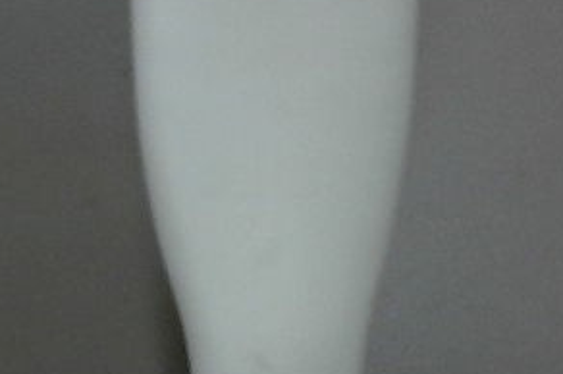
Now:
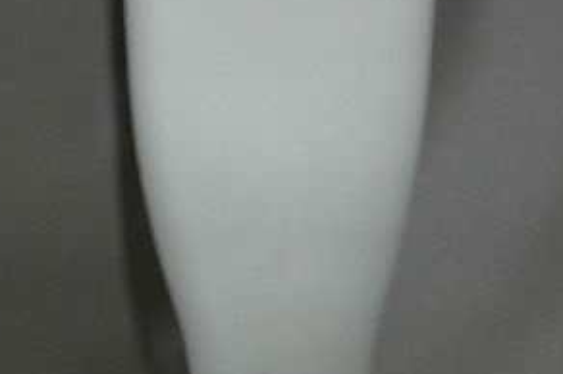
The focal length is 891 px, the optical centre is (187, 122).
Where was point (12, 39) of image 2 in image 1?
hidden
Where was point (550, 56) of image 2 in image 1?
out of view
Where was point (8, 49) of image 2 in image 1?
hidden
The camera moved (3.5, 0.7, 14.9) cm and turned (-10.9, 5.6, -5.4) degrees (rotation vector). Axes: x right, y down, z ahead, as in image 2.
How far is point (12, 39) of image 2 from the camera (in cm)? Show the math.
In image 1: hidden, so can't triangulate
Depth: about 17.6 cm
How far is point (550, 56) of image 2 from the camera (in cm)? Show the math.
In image 1: out of view, so can't triangulate
Depth: about 18.4 cm
